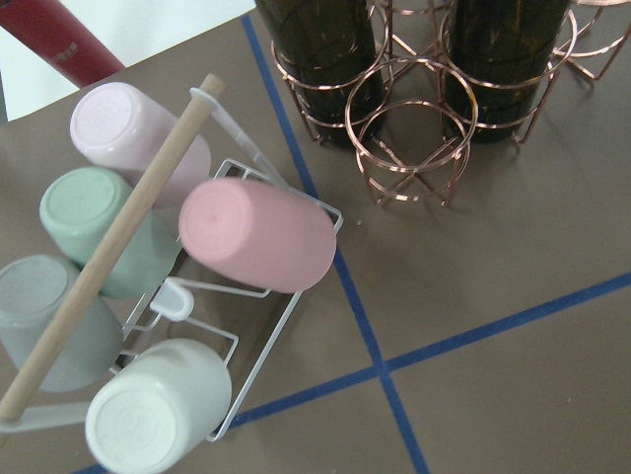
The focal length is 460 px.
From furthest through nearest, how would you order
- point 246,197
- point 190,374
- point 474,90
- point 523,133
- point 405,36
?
1. point 405,36
2. point 523,133
3. point 474,90
4. point 190,374
5. point 246,197

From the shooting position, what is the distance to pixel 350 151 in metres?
0.376

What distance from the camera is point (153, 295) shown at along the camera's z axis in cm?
39.6

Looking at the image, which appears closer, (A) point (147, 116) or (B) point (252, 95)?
(A) point (147, 116)

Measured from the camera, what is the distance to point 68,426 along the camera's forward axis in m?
0.405

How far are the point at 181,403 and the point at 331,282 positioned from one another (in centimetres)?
15.1

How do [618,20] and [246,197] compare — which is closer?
[246,197]

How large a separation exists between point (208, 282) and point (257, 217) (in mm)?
157

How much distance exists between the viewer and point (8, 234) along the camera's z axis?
1.524ft

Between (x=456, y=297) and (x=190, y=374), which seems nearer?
(x=190, y=374)

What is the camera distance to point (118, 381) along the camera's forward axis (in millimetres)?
272

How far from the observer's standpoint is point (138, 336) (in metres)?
0.393

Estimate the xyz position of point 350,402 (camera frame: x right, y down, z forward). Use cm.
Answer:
(2.8, 13.0, 36.8)

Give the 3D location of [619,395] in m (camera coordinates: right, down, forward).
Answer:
(0.228, 0.117, 0.342)

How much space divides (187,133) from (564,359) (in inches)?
12.34

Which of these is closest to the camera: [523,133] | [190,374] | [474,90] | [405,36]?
[190,374]

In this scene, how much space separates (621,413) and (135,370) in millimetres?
348

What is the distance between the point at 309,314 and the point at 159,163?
0.183 m

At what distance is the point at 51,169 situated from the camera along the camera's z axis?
469mm

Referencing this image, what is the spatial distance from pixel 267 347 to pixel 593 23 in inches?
14.14

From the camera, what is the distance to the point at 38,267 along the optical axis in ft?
0.916

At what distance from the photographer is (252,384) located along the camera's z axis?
379mm

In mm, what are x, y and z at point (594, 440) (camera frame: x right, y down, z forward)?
(210, 152, 344)
